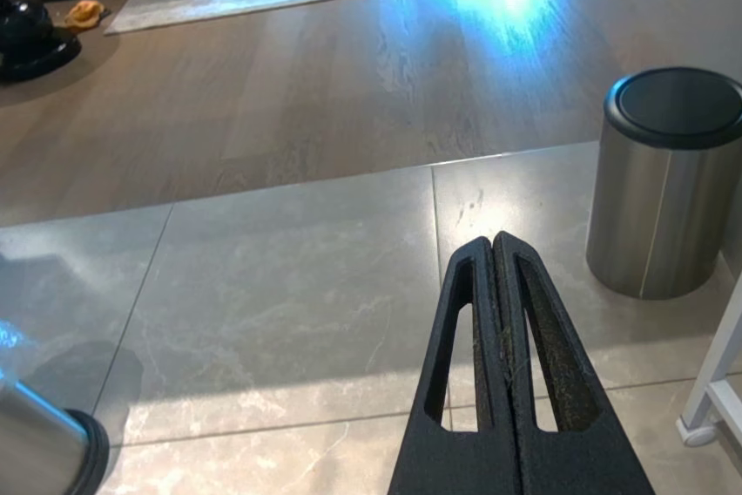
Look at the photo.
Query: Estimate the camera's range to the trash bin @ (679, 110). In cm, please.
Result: About 76.1 cm.
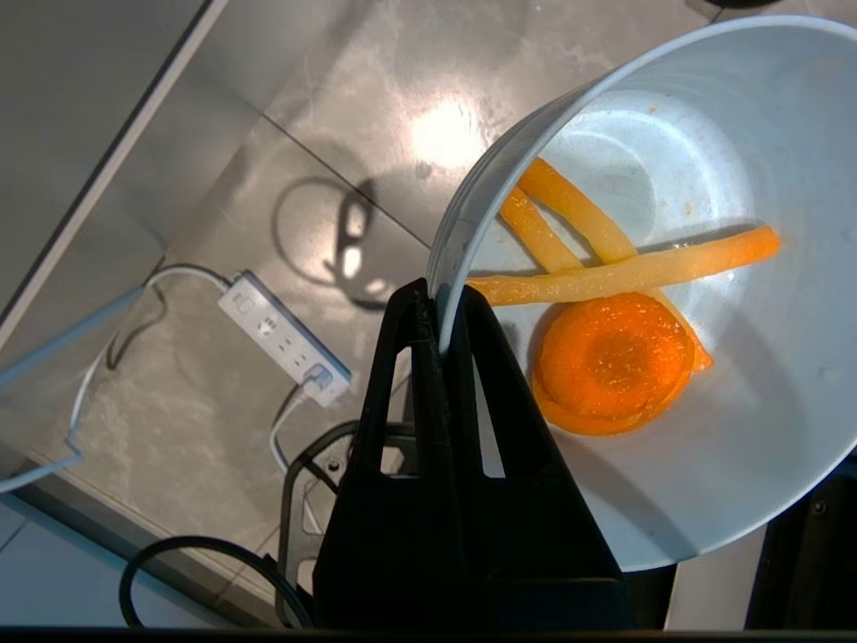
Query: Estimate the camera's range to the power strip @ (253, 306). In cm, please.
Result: About 78.5 cm.
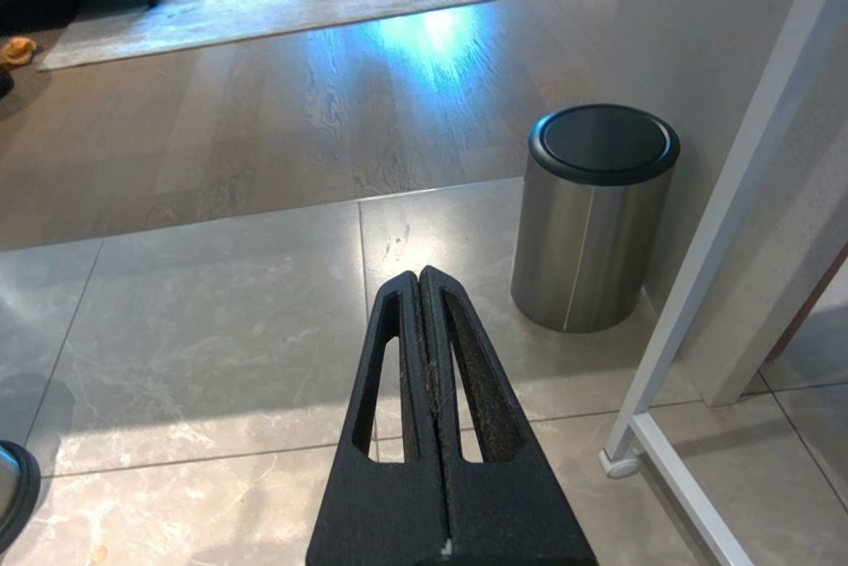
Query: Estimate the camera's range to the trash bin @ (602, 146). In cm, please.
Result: About 75.9 cm.
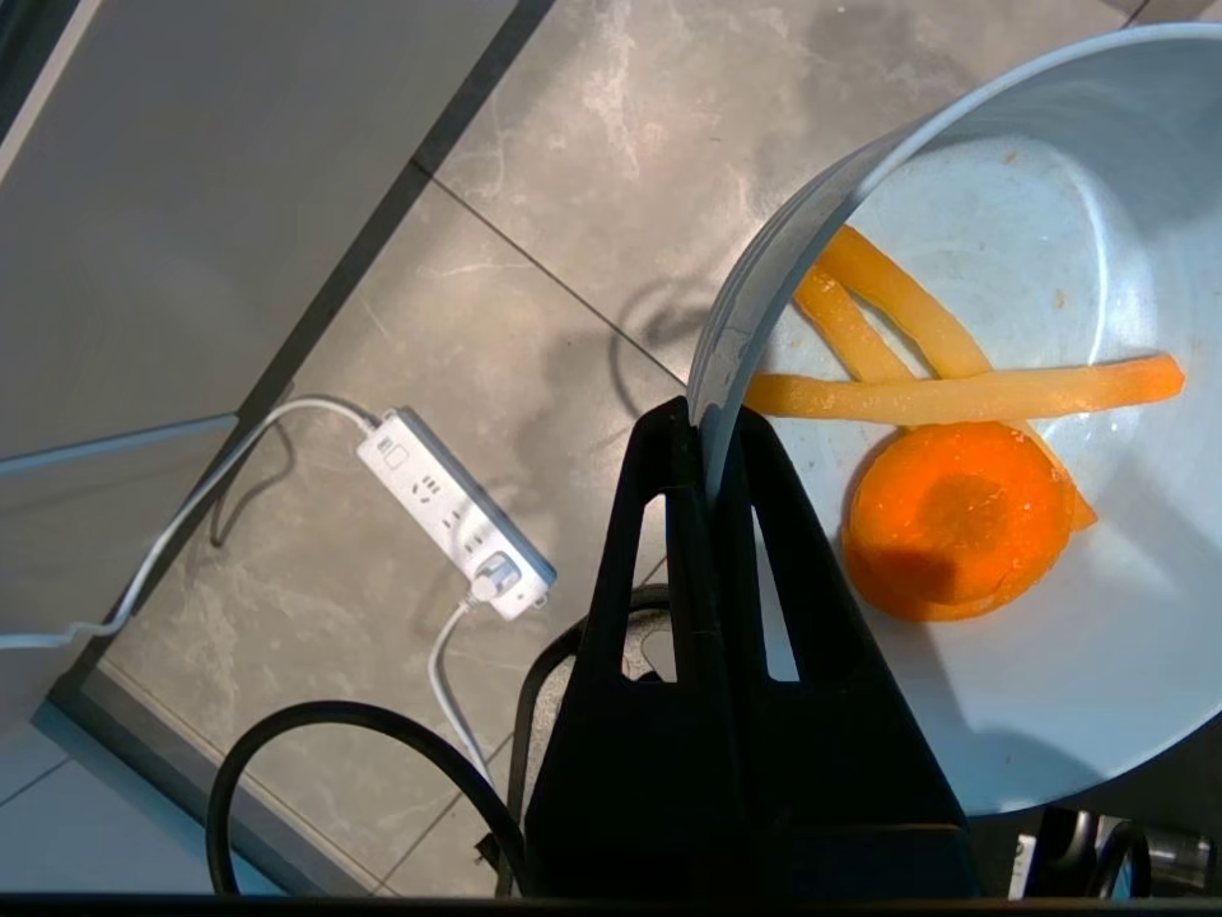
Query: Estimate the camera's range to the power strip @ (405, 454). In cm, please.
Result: About 74.7 cm.
